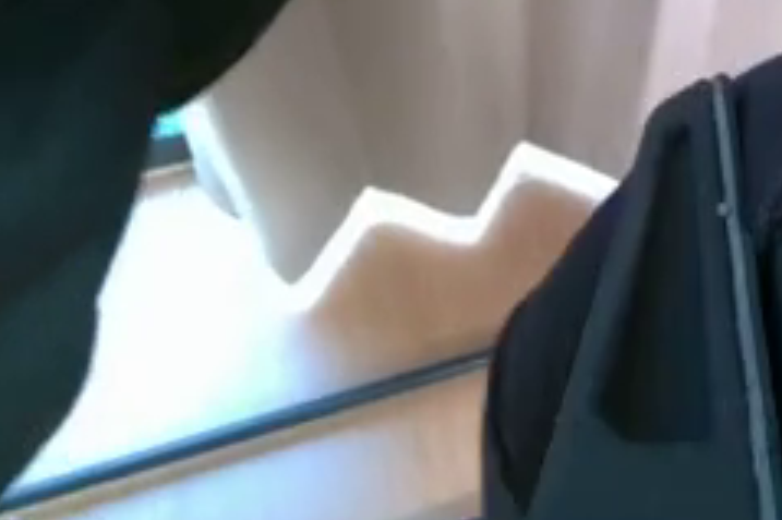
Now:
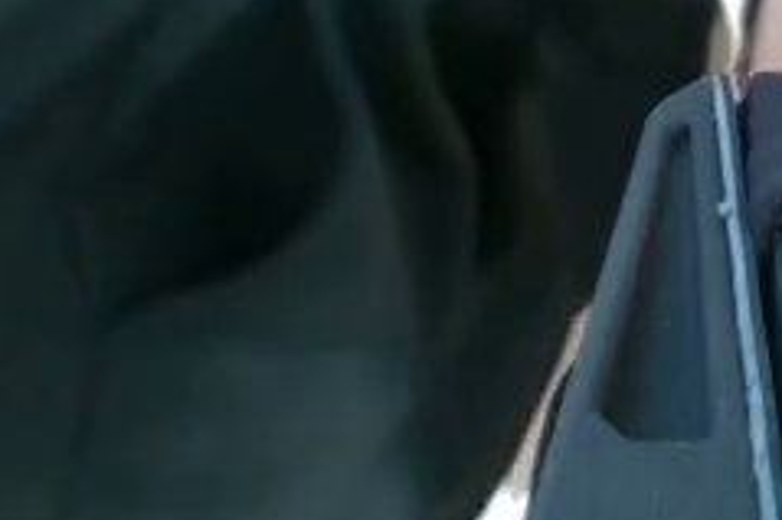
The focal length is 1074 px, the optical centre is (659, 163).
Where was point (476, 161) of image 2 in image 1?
out of view
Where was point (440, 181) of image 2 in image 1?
out of view
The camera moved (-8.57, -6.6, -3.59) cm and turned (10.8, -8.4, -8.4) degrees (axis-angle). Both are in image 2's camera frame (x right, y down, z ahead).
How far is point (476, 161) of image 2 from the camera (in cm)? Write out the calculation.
Same point in image 1: out of view, so can't triangulate
Depth by eye ≈ 29.8 cm
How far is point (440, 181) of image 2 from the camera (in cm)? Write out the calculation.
Same point in image 1: out of view, so can't triangulate
Depth by eye ≈ 28.2 cm
